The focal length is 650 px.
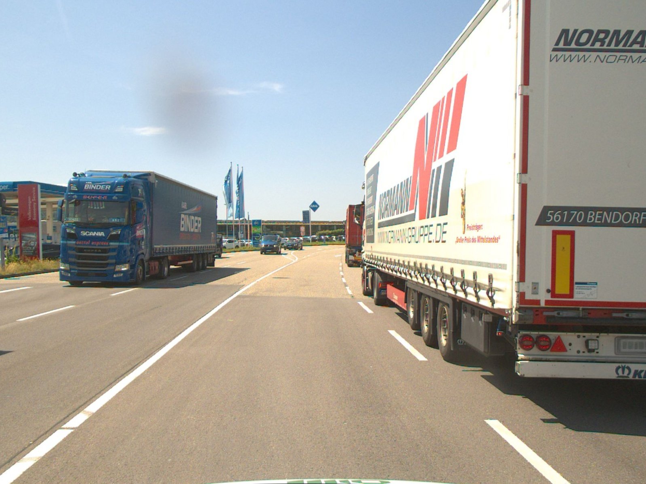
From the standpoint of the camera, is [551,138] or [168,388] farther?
[168,388]

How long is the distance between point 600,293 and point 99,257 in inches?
768

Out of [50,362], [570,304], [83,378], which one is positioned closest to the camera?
[570,304]

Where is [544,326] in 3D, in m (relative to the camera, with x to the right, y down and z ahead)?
(1.75, 0.64, 5.22)

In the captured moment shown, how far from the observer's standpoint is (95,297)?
1774 centimetres

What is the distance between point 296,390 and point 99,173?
65.8 feet

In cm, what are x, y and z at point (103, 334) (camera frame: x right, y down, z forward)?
(-372, 151, 1095)

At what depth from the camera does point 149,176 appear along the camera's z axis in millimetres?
24125

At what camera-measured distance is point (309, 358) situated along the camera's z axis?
8762 mm

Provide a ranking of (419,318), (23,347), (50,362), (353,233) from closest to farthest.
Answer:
(50,362) → (23,347) → (419,318) → (353,233)

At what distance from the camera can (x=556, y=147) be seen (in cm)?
525

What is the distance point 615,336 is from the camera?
313 inches

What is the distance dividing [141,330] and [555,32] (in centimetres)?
858

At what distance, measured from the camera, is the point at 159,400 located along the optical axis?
6527 mm

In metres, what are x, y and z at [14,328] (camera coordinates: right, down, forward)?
(-5.54, 1.48, 11.56)

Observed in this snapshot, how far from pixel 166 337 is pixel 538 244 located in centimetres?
699

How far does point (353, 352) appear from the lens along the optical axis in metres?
9.30

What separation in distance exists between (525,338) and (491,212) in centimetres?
121

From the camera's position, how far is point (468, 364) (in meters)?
8.15

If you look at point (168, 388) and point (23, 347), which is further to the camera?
point (23, 347)

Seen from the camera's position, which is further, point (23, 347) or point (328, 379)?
point (23, 347)

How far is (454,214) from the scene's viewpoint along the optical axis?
7943 mm

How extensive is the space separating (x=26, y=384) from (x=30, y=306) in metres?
9.28
